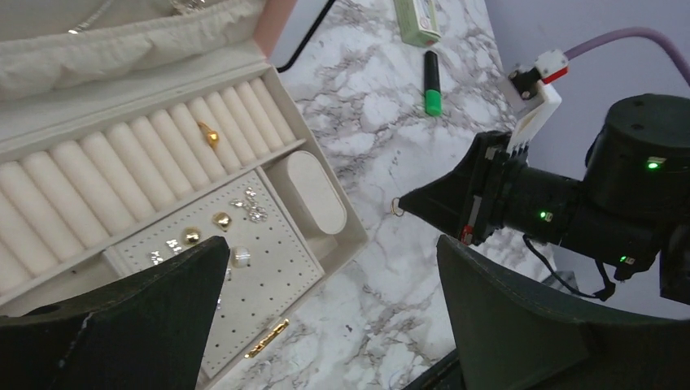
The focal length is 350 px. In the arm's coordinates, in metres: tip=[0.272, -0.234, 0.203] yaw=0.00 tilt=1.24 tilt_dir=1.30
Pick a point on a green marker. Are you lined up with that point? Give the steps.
Green marker: at (432, 79)
Where the gripper would land if lowered vertically: (232, 263)
Gap right in the image ~ 0.299 m
Gap up in the image ~ 0.291 m
Image right, in the arm's axes = (cos(yaw), sin(yaw)) = (cos(0.00), sin(0.00)) = (1.000, 0.000)
Image up, in the arm's axes = (-sin(yaw), cos(yaw)) = (0.000, 1.000)
Move = gap right * image right + gap up * image up = 0.299 * (1.000, 0.000) + 0.291 * (0.000, 1.000) = (0.299, 0.291) m
Goal = tip + move = (0.272, -0.234) + (0.299, 0.291) = (0.571, 0.057) m
Length of the move = sqrt(0.299**2 + 0.291**2) = 0.417 m
Lined up (within 0.02 m)? 0.417 >= 0.02, so no
